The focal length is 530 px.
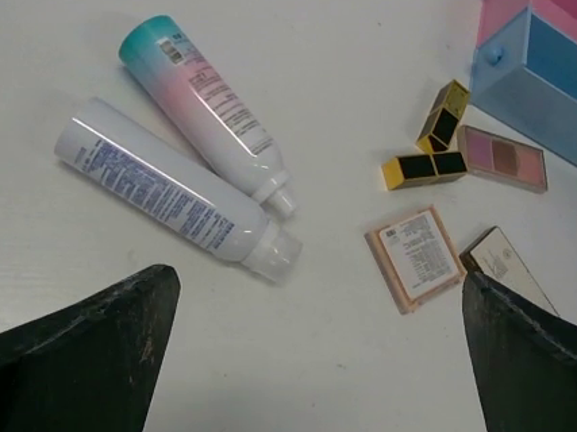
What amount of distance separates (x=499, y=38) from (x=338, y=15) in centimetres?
16.2

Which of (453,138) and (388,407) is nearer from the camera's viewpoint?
(388,407)

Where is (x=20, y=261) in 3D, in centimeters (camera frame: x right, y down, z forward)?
(-15.3, 2.6, 31.7)

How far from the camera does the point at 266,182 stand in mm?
356

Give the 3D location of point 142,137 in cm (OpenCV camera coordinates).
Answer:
(-8.7, -4.8, 32.9)

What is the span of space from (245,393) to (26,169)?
19.3cm

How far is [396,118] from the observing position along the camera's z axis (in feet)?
1.533

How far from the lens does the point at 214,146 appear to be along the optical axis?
0.353 metres

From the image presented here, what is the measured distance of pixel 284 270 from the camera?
356mm

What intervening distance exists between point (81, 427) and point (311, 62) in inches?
15.37

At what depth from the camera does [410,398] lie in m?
0.387

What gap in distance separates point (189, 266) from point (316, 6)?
26.4 cm

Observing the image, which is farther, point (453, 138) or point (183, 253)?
point (453, 138)

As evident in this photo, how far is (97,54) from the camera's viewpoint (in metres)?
0.375

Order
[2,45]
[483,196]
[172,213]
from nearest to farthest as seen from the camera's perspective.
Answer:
[172,213] < [2,45] < [483,196]

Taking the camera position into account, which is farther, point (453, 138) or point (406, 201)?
point (453, 138)

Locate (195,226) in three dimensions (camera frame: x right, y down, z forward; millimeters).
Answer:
(-56, 6, 330)

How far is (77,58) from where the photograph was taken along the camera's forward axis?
0.368 metres

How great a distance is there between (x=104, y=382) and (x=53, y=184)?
257mm

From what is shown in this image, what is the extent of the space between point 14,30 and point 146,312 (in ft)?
0.990

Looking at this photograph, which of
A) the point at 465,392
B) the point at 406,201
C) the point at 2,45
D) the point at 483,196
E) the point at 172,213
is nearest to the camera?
the point at 172,213

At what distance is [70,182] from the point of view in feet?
1.121

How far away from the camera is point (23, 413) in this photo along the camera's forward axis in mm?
83
